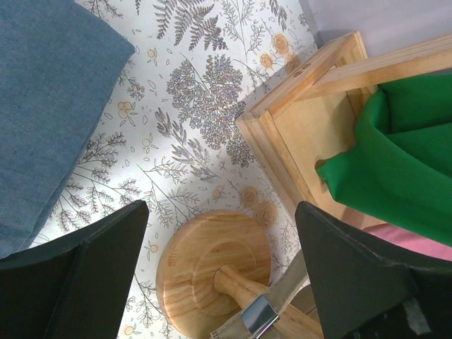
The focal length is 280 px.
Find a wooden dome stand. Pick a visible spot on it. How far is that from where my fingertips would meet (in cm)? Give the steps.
Where the fingertips would meet: pixel (220, 207), depth ≈ 14.9 cm
Wooden dome stand: pixel (215, 263), depth ≈ 31.4 cm
Ahead = object depth - fingertip depth = 31.4 - 14.9 = 16.5 cm
Right of the fingertips ≈ -1.0 cm
Down from the fingertips ≈ 8.4 cm
Distance = sqrt(ahead^2 + right^2 + down^2) = sqrt(16.5^2 + (-1.0)^2 + 8.4^2) = 18.5 cm
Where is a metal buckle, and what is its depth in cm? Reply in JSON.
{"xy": [259, 316], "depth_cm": 17.0}
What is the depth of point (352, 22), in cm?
40.1
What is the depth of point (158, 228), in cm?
30.3
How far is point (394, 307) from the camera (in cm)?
6.4
